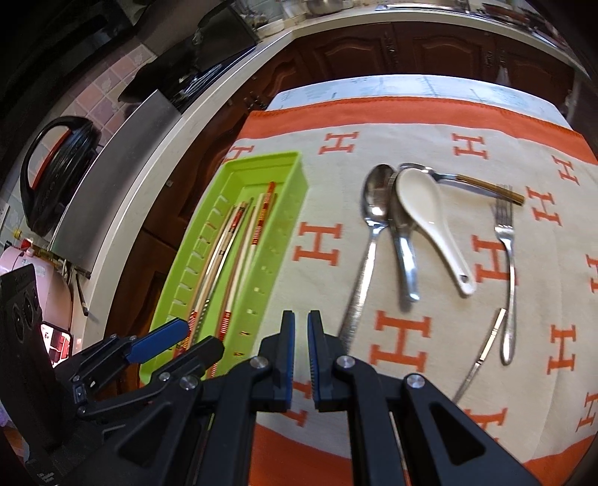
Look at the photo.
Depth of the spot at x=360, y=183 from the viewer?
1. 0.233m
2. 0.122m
1
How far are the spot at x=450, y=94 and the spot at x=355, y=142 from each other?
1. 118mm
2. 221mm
2
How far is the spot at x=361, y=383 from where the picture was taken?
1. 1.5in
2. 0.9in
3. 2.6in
3
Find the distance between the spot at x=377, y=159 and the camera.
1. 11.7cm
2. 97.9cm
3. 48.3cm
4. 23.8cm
4
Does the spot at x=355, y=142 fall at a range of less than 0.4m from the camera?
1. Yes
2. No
1
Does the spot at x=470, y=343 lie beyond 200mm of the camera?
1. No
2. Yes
1
